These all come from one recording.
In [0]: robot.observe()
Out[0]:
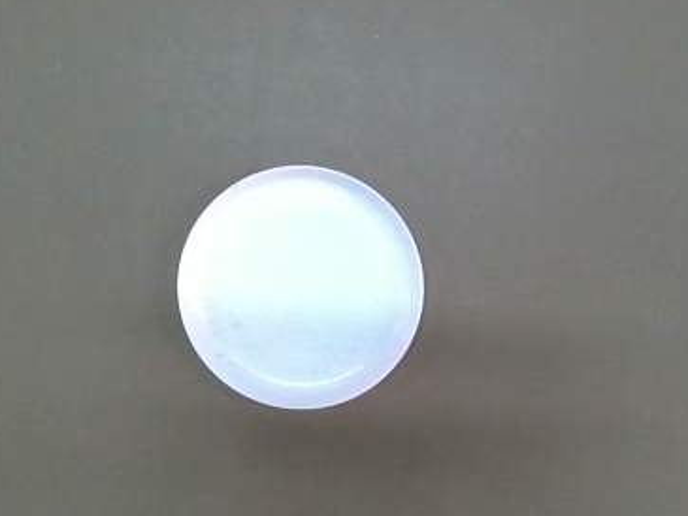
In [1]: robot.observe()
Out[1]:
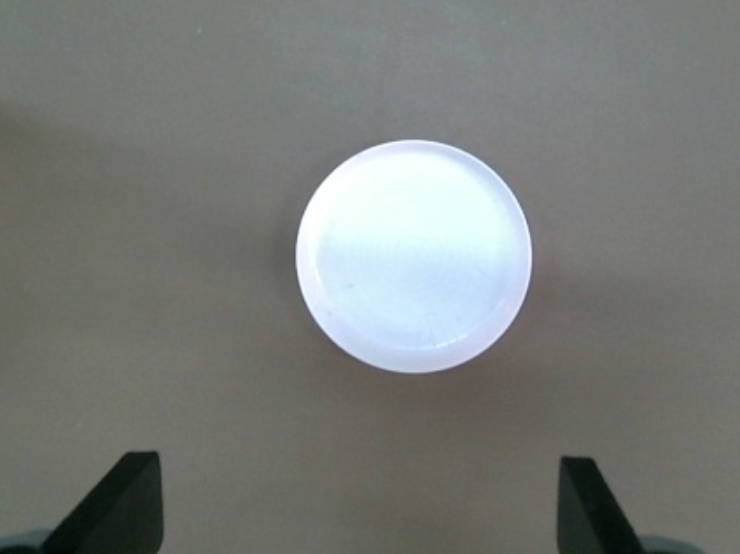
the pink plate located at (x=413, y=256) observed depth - 546mm
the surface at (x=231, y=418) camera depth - 592mm
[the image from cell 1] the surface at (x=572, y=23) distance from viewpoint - 507mm
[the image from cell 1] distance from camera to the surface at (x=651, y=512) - 567mm
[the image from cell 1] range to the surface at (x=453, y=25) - 517mm
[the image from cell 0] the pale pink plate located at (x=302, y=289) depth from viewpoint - 564mm
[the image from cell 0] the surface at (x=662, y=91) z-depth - 556mm
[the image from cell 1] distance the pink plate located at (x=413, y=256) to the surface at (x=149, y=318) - 230mm
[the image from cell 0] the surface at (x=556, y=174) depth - 561mm
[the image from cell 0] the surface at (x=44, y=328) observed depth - 576mm
